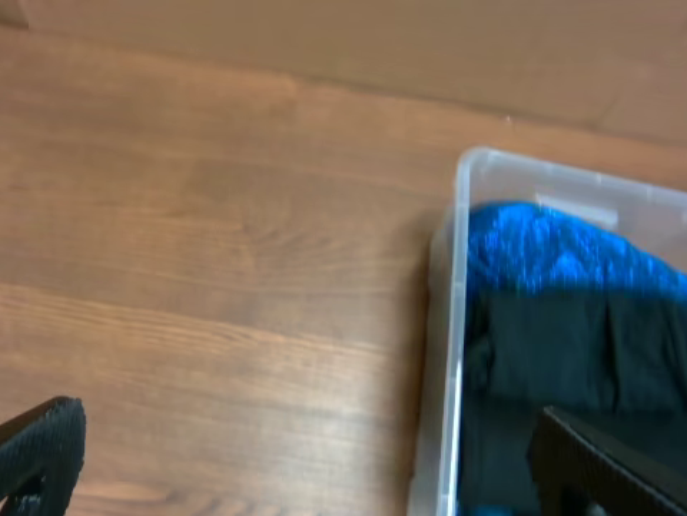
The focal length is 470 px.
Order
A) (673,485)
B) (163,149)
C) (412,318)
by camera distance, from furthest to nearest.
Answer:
(163,149) → (412,318) → (673,485)

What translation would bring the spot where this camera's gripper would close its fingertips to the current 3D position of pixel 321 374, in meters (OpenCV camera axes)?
(-0.015, 0.085, 0.380)

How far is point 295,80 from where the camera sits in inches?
25.71

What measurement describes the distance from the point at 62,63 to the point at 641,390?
0.742 metres

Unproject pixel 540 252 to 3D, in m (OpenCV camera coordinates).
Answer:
(0.176, -0.004, 0.434)

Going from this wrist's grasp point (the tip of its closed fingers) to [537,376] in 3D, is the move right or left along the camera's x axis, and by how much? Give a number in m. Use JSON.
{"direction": "right", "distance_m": 0.154}

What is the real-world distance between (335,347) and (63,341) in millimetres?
274

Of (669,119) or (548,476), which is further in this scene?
(669,119)

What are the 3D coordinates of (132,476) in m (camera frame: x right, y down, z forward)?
(-0.190, 0.197, 0.401)

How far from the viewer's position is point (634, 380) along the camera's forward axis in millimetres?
367

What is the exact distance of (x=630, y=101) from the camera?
66.5cm

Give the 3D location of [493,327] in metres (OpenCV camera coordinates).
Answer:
(0.112, 0.052, 0.360)

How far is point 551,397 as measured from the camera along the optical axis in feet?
1.200

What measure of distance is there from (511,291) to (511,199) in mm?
170

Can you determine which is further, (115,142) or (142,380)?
(115,142)

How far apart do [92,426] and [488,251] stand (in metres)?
0.398

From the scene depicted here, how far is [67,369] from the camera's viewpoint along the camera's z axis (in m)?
0.430

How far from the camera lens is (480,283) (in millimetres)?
425

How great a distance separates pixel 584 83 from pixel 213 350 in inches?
23.15

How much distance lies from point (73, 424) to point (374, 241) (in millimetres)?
479

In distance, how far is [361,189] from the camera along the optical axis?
23.13 inches

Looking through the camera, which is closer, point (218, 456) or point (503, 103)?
point (218, 456)

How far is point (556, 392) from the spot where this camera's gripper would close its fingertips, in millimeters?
326

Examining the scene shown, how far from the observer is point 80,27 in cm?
61.0

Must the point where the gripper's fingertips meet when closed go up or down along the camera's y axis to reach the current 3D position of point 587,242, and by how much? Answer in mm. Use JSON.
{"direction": "up", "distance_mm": 48}

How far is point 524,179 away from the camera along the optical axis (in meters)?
0.493

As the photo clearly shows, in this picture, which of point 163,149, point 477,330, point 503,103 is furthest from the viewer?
point 503,103
